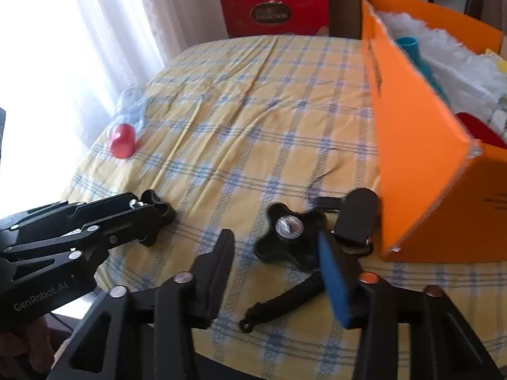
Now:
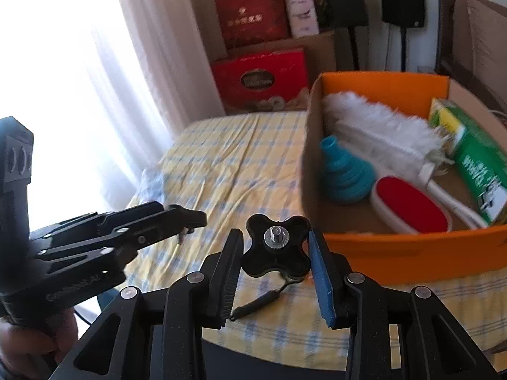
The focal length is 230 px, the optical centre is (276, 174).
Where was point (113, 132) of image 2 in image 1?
[98, 64]
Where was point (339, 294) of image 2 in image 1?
on the gripper
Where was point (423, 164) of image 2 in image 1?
[495, 109]
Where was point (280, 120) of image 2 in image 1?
[305, 42]
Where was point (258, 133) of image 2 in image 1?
[277, 52]
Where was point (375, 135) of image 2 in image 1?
[439, 64]
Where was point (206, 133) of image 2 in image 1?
[209, 53]
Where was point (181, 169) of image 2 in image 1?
[171, 89]
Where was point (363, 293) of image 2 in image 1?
on the gripper
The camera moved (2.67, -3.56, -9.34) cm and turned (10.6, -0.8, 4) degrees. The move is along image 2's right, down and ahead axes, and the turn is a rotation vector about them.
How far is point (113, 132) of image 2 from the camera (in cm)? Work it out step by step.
Match in image 1: (98, 64)
Lens distortion: too large to triangulate
Estimated depth ≈ 46.2 cm
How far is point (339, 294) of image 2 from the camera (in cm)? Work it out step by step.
Match in image 1: it moves with the camera, so can't triangulate
Estimated depth ≈ 7.0 cm
